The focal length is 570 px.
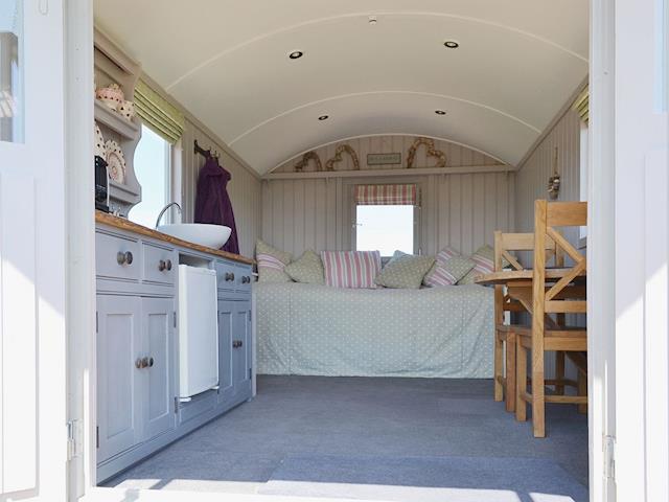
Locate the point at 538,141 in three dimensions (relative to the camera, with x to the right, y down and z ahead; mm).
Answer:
(1720, -920, 4828)

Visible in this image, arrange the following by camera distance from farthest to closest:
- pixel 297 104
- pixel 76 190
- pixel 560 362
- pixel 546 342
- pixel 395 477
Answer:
pixel 297 104, pixel 560 362, pixel 546 342, pixel 395 477, pixel 76 190

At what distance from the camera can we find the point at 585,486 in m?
1.86

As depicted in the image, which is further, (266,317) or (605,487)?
(266,317)

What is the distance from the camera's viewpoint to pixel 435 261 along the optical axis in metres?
5.65

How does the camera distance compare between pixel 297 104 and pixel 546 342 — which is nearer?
pixel 546 342

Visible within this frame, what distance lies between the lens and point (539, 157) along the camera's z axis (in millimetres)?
4855

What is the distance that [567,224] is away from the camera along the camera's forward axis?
2641mm

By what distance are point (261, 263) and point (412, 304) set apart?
1.65 meters

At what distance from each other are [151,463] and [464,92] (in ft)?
12.2

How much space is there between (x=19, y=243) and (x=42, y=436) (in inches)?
20.0

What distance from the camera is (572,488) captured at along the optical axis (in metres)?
1.84

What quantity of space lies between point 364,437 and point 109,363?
3.94ft

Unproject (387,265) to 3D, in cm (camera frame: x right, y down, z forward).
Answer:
(53, 14, 576)

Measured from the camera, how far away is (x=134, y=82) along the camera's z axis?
3.18 m

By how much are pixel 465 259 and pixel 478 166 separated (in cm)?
108

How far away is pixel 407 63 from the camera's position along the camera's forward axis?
424 centimetres

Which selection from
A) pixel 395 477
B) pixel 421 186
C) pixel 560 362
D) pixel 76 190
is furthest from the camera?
pixel 421 186

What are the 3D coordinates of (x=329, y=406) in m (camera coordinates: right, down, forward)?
(-0.03, 0.90, 3.33)

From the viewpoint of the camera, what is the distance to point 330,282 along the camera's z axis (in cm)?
559

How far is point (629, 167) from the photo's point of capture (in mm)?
1330

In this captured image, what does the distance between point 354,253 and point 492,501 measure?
4196mm

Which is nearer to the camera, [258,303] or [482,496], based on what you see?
[482,496]
